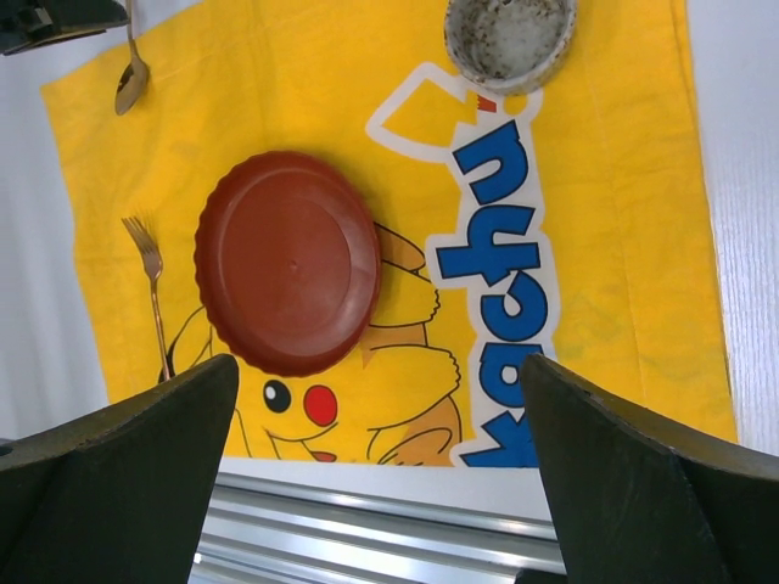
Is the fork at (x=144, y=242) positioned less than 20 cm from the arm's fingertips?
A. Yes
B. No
B.
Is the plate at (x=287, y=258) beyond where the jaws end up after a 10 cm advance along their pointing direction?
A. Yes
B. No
A.
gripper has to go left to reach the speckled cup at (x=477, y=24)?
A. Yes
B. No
B.
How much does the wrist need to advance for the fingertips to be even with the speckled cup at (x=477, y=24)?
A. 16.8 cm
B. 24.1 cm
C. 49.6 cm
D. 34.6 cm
B.
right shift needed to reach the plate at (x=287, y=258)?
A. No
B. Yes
A.
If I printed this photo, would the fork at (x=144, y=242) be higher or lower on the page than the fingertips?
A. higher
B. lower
A.
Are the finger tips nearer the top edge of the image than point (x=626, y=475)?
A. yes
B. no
A.
